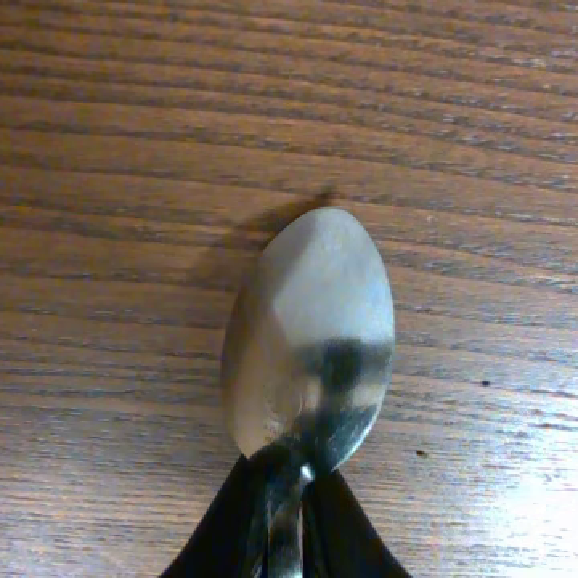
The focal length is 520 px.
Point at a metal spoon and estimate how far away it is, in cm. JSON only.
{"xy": [312, 334], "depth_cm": 8.1}
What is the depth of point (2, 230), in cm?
8.6
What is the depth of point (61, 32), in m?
0.078
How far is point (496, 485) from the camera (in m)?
0.098
